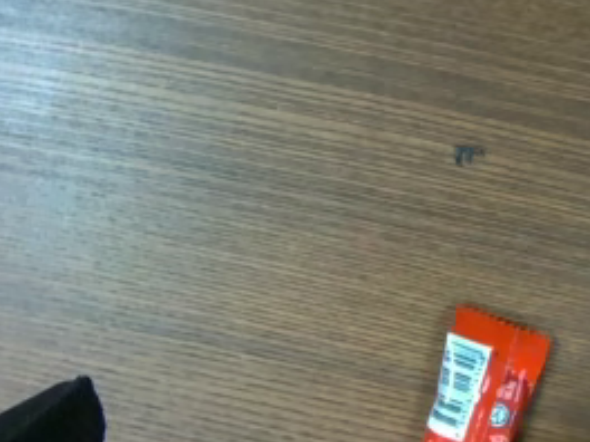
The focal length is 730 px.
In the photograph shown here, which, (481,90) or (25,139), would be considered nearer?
(481,90)

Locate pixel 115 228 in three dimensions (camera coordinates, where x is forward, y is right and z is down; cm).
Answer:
(28.3, -6.3, 0.2)

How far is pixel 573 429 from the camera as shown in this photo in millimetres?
247

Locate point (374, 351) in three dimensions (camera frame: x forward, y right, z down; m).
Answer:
(0.262, 0.029, 0.046)

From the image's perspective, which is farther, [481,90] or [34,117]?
[34,117]

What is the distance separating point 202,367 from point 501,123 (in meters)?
0.138

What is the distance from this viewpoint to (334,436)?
0.266 meters

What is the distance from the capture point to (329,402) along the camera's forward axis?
266mm

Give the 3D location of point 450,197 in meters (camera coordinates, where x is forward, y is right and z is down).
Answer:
(0.256, 0.056, -0.008)

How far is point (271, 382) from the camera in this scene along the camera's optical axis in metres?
0.271

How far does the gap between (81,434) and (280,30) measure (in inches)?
7.71

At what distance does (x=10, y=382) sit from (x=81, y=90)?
108 millimetres

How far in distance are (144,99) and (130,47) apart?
20mm

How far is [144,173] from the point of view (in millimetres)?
281

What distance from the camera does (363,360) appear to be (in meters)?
0.263

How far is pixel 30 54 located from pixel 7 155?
3.8 centimetres

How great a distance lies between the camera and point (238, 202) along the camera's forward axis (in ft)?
0.896

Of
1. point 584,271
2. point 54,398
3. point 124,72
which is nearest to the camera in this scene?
point 54,398

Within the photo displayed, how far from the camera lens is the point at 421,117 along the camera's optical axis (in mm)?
258

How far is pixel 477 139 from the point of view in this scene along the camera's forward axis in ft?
0.832

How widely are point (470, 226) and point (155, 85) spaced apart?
12.7 centimetres

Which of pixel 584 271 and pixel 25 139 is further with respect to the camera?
pixel 25 139

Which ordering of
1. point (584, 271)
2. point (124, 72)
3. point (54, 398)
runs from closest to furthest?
point (54, 398) < point (584, 271) < point (124, 72)
